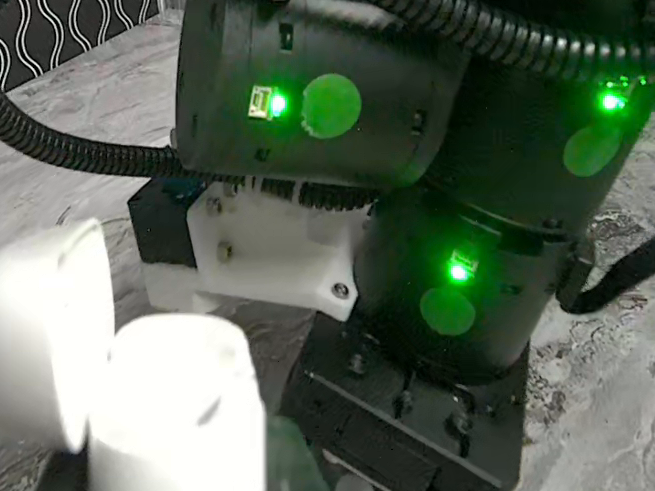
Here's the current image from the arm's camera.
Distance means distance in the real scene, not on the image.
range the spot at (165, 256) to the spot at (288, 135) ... 0.12 m
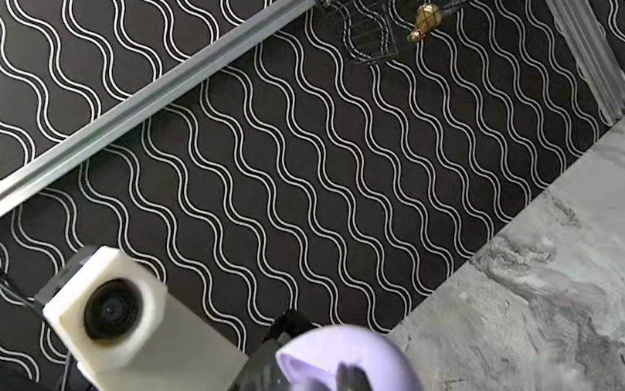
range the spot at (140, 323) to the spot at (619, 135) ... 0.74 m
